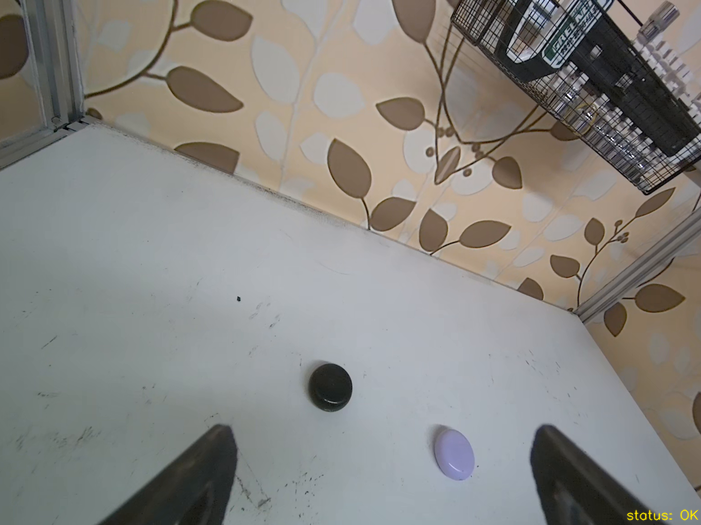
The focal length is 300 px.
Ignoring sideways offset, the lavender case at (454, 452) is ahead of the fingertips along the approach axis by 0.160 m.
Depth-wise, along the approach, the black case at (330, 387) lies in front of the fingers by 0.180 m.
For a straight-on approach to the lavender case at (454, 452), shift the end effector 0.082 m right and 0.242 m down.
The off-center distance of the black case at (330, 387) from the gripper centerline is 0.056 m left.
